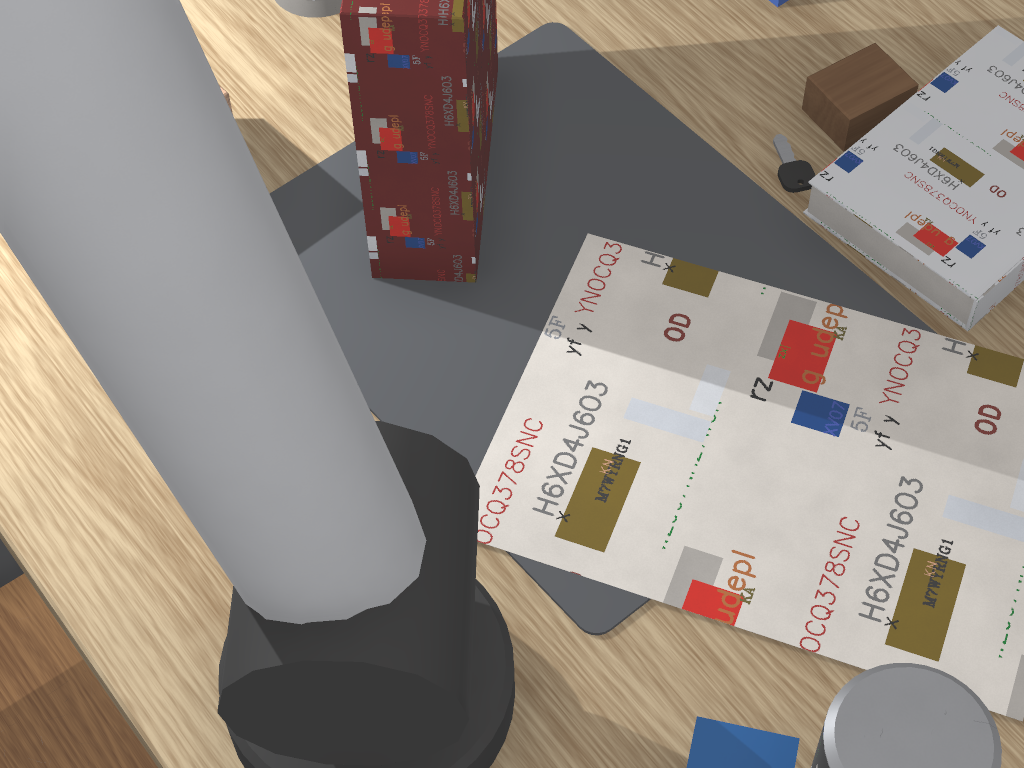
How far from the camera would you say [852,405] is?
100.7 centimetres

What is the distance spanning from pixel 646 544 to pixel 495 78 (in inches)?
12.78

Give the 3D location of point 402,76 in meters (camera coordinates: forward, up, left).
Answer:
(0.924, 0.151, 0.054)

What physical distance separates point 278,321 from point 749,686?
384mm

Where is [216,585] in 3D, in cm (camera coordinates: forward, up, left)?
(95.4, -10.2, 15.0)

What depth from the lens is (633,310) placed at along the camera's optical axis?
1045 mm

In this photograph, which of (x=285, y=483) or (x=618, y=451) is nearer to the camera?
(x=285, y=483)

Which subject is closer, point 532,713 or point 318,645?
point 318,645

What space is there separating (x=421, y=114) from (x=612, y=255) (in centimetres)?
17.1

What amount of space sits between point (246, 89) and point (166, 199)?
600 millimetres

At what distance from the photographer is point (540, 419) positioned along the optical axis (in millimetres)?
1005

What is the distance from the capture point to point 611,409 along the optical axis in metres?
1.008

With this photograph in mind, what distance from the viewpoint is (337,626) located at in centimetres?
76.6

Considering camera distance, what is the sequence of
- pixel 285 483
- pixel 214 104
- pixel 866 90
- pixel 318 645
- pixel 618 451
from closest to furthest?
pixel 214 104, pixel 285 483, pixel 318 645, pixel 618 451, pixel 866 90

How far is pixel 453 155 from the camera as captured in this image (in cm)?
96.9

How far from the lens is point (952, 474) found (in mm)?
982

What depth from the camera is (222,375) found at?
62.9 centimetres
